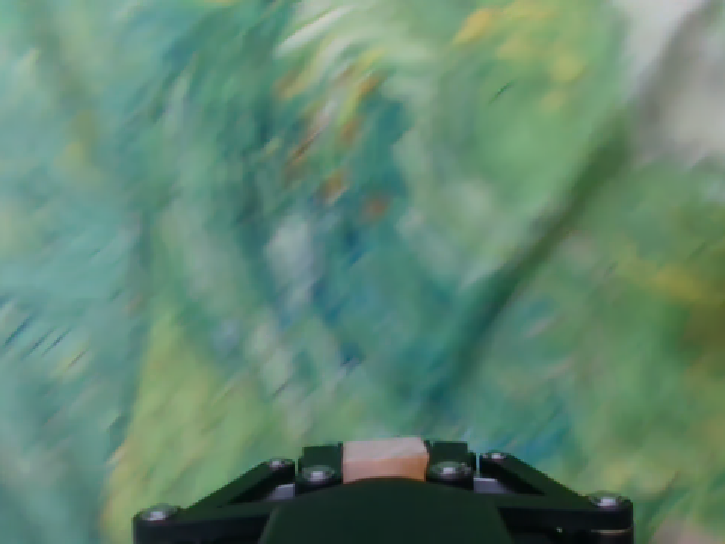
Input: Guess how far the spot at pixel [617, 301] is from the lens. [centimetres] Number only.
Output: 32.1
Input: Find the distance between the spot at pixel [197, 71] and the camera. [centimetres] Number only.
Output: 31.8
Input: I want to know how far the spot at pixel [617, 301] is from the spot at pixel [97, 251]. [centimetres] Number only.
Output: 24.3
